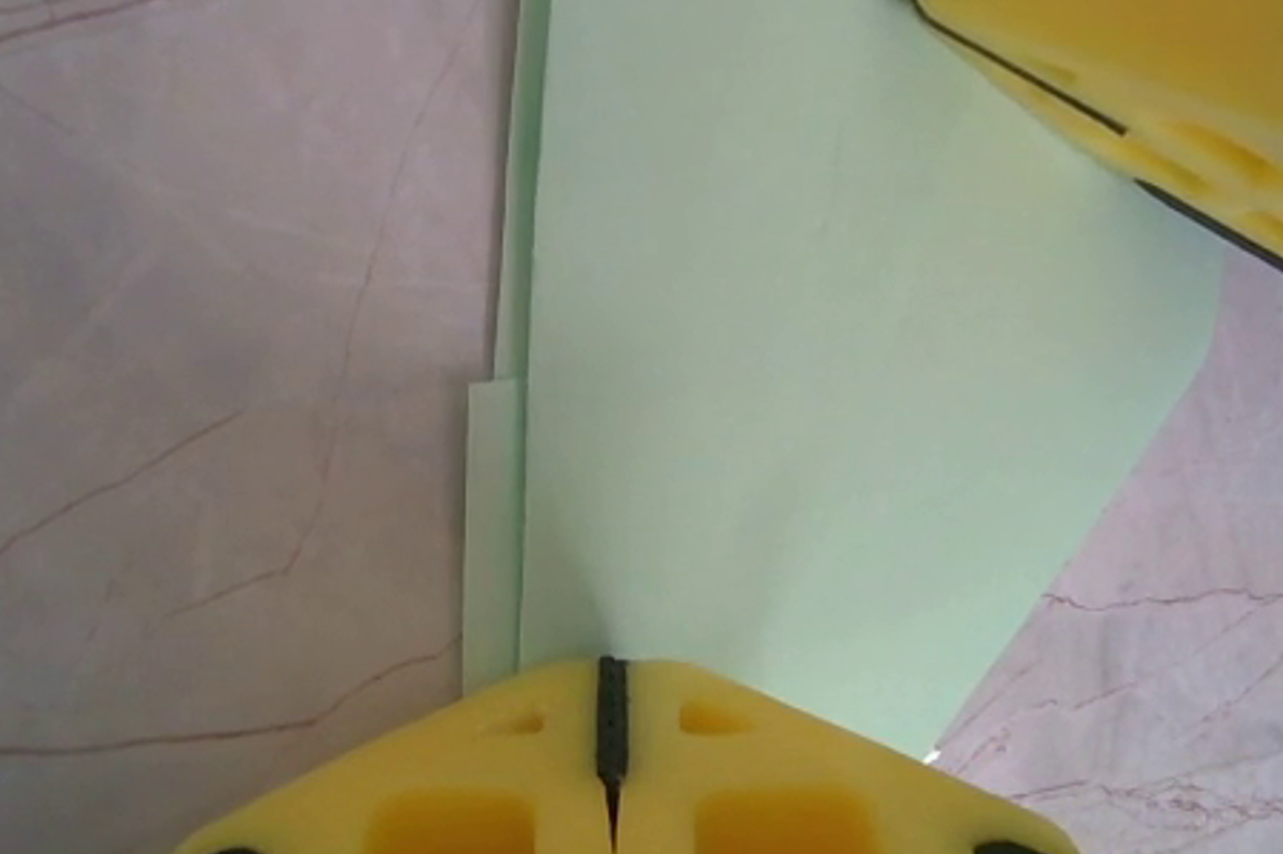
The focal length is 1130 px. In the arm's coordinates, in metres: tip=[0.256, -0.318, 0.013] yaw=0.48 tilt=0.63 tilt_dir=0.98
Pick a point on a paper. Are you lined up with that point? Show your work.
Paper: pixel (804, 267)
Spot straight below the gripper: (599, 713)
Offset right in the picture ~ 0.021 m
Offset up in the picture ~ 0.036 m
Picture right, in the arm's axes = (cos(yaw), sin(yaw)) = (cos(0.48), sin(0.48)) = (0.887, 0.462)
Picture up, in the arm's axes = (-sin(yaw), cos(yaw)) = (-0.462, 0.887)
Move = offset right * picture right + offset up * picture up = 0.021 * (0.887, 0.462) + 0.036 * (-0.462, 0.887) = (0.002, 0.042) m
Target = tip + move = (0.256, -0.318) + (0.002, 0.042) = (0.258, -0.276) m
Distance to move = sqrt(0.002**2 + 0.042**2) = 0.042 m
Lined up (within 0.02 m)? 0.042 >= 0.02, so no
